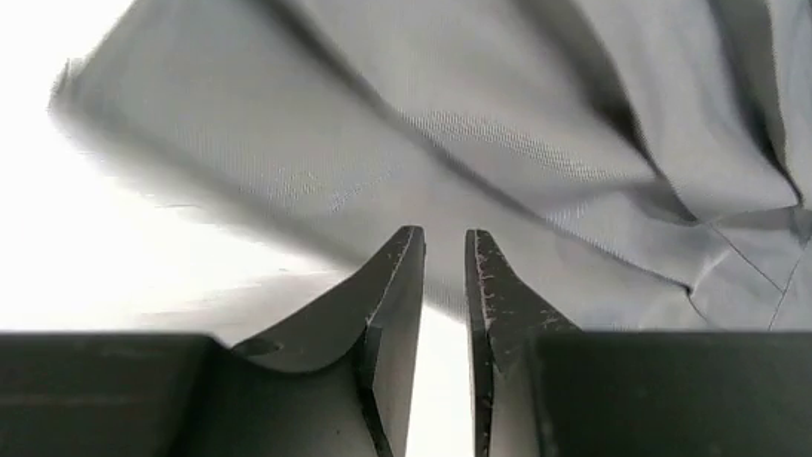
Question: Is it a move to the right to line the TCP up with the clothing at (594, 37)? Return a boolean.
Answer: true

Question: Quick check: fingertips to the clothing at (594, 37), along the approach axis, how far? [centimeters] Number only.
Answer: 9

